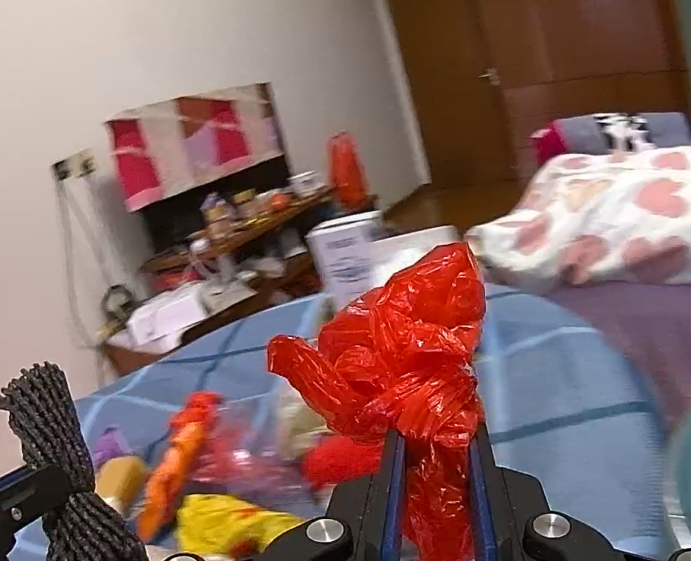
> distance from camera to the spot at (502, 149)? Round it.
Its depth is about 369 centimetres.
> Where in the image do you see a crumpled red plastic bag, and how far from the camera (in cm)?
(413, 357), 12 centimetres
> At what distance from the camera does the spot at (160, 245) appear? Round it.
It's 170 centimetres away.
